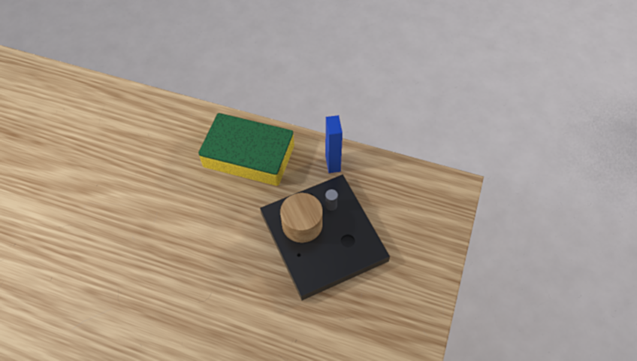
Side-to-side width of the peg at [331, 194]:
15 mm
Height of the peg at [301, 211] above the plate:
36 mm
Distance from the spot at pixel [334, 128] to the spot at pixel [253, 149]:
125 mm
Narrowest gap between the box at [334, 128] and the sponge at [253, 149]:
48 mm
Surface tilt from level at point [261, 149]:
0°
